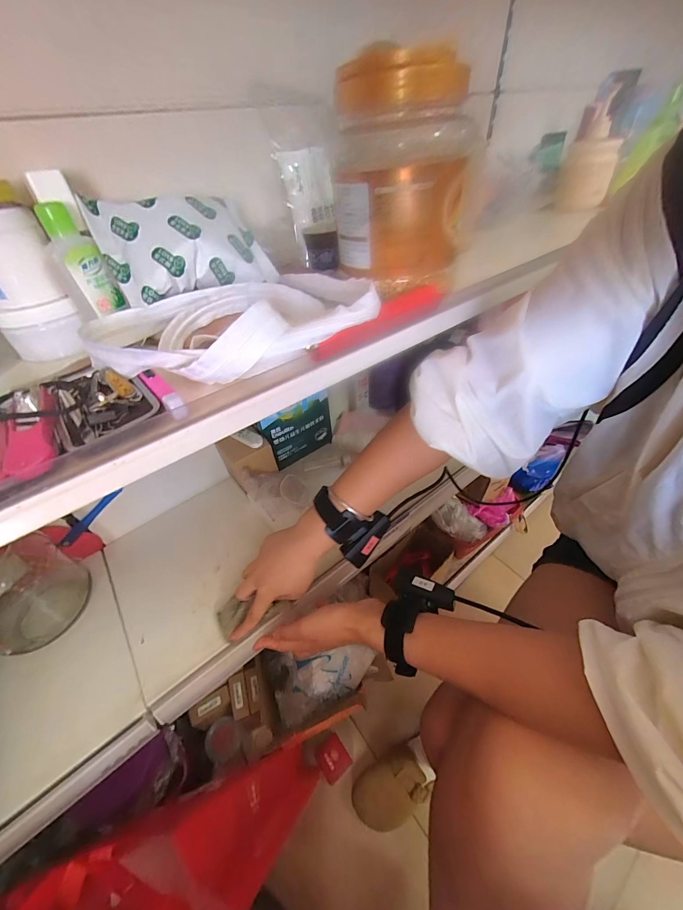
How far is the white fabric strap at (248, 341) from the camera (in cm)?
27.9
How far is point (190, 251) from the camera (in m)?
0.312
